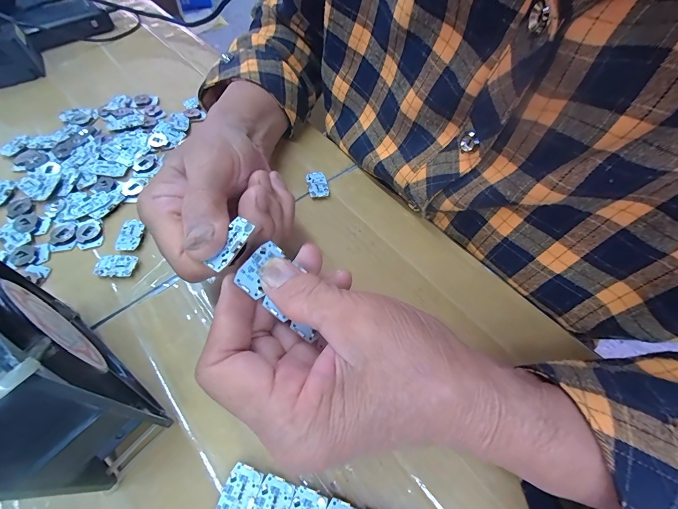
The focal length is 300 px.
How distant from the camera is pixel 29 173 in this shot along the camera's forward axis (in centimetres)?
27.0

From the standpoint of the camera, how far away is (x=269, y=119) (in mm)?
259

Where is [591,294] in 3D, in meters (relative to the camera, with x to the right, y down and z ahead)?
(0.162, 0.026, 0.191)

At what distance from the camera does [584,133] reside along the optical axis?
0.153m

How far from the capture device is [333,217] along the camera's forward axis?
263 mm

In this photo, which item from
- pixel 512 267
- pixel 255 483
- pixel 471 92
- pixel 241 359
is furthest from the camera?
pixel 512 267

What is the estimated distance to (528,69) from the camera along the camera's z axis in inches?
5.75

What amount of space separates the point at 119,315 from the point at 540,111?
0.296m

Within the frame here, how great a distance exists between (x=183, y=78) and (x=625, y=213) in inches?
25.10

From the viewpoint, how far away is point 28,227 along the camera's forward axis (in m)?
0.240

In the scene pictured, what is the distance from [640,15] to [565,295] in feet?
0.495

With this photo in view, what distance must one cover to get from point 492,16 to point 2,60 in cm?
50.3

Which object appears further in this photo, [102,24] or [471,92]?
[102,24]

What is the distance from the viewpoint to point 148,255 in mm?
235

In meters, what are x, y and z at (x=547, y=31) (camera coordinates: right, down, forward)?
(0.092, -0.098, 0.130)

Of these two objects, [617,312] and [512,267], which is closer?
[617,312]

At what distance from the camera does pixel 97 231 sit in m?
0.242

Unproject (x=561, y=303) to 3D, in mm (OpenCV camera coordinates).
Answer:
(152, 33, 203)

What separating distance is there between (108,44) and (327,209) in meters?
0.434

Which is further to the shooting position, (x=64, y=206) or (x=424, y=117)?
(x=64, y=206)

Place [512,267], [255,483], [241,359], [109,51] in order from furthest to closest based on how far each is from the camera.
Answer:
[109,51] > [512,267] > [255,483] > [241,359]

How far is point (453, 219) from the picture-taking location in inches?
9.71

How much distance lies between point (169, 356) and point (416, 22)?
0.273 metres
